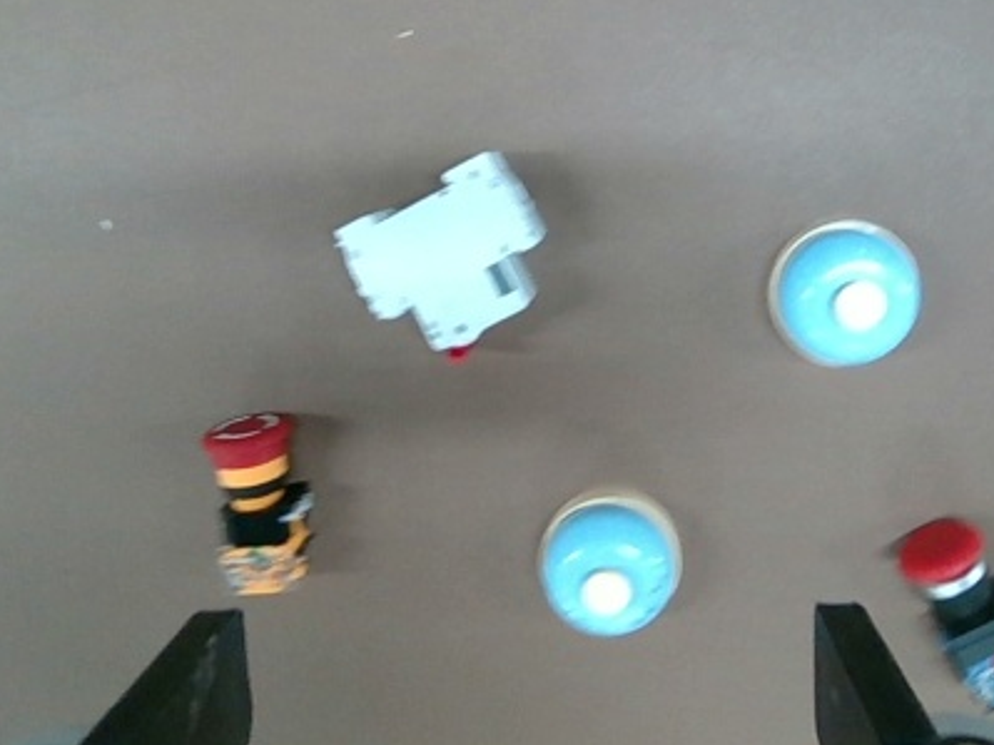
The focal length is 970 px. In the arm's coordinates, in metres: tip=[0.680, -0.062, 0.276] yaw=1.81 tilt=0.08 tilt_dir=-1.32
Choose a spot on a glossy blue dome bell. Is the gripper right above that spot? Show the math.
Glossy blue dome bell: pixel (845, 282)
Spot straight below the gripper: (611, 331)
Gap right in the image ≈ 0.098 m
Gap up in the image ≈ 0.027 m
Image right, in the arm's axes = (cos(yaw), sin(yaw)) = (cos(1.81), sin(1.81)) = (-0.237, 0.972)
Image up, in the arm's axes = (-sin(yaw), cos(yaw)) = (-0.972, -0.237)
Move = gap right × image right + gap up × image up = 0.098 × (-0.237, 0.972) + 0.027 × (-0.972, -0.237) = (-0.049, 0.089) m
New position = tip + move = (0.680, -0.062) + (-0.049, 0.089) = (0.631, 0.027) m
Distance to move = √((-0.049)² + 0.089²) = 0.102 m
Lined up (within 0.02 m)? 0.102 ≥ 0.02, so no
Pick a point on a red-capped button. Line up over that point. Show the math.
Red-capped button: pixel (940, 549)
Spot straight below the gripper: (611, 331)
Gap right in the image ≈ 0.145 m
Gap up in the image ≈ -0.095 m
Image right, in the arm's axes = (cos(yaw), sin(yaw)) = (cos(1.81), sin(1.81)) = (-0.237, 0.972)
Image up, in the arm's axes = (-sin(yaw), cos(yaw)) = (-0.972, -0.237)
Move = gap right × image right + gap up × image up = 0.145 × (-0.237, 0.972) + (-0.095) × (-0.972, -0.237) = (0.058, 0.163) m
New position = tip + move = (0.680, -0.062) + (0.058, 0.163) = (0.738, 0.101) m
Distance to move = √(0.058² + 0.163²) = 0.173 m
Lined up already (within 0.02 m)? 0.173 ≥ 0.02, so no
